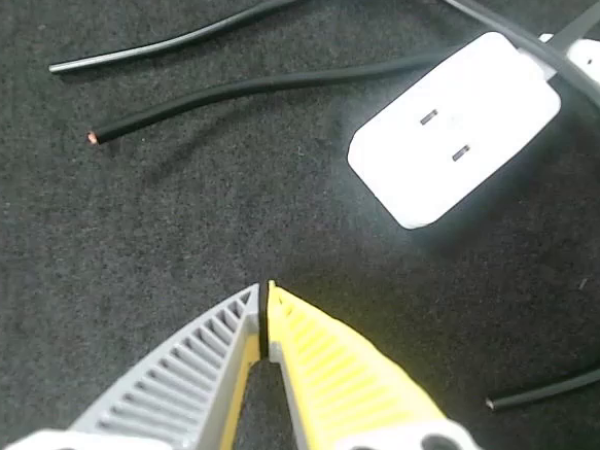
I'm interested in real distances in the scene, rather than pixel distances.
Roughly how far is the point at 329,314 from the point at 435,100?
0.211ft

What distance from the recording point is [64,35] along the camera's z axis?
0.142 m

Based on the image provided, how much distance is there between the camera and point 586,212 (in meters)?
0.135

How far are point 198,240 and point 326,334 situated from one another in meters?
0.052

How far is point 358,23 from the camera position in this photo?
14.1cm

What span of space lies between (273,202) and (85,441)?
80mm

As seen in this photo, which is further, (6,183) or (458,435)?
(6,183)

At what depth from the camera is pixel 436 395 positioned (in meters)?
0.132

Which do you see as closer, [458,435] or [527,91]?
[458,435]

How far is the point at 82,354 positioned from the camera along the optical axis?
134 millimetres

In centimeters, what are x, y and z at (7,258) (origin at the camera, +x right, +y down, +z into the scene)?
(-8.6, 1.0, 13.7)

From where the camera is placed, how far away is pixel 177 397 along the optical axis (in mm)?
86

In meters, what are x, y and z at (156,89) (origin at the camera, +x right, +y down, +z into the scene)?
(-0.043, -0.041, 0.140)

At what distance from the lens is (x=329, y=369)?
0.312 ft

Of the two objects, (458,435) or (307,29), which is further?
(307,29)

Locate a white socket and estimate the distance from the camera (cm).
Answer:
[453, 132], 11.7 cm

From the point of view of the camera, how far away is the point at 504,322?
13.3 centimetres

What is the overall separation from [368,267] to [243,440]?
6.0cm
